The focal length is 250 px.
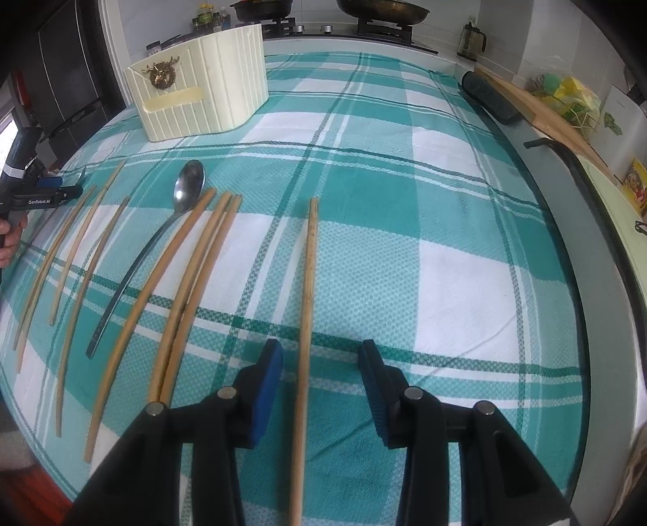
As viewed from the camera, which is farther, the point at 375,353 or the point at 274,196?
the point at 274,196

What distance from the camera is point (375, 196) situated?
174mm

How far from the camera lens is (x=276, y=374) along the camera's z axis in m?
0.103

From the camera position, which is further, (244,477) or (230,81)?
(230,81)

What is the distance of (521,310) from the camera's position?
0.418ft

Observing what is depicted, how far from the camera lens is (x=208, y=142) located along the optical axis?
8.87 inches

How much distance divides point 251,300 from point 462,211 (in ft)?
0.554

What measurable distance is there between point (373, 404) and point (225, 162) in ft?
0.729

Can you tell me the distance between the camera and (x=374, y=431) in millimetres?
101

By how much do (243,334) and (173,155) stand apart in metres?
0.225

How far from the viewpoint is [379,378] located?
8.7 centimetres

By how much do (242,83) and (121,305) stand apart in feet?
0.819

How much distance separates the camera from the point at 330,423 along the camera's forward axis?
10.5cm

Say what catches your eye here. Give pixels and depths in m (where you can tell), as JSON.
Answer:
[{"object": "single wooden chopstick", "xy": [309, 283], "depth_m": 0.140}, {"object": "dark roll", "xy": [491, 97]}, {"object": "holder", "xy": [202, 85], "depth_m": 0.175}]

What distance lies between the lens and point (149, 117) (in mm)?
205

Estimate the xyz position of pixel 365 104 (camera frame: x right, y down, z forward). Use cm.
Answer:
(6.0, -22.9, 26.3)

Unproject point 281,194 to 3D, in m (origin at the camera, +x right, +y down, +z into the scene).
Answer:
(-0.028, -0.063, 0.176)

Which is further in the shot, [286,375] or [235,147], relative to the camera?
[235,147]
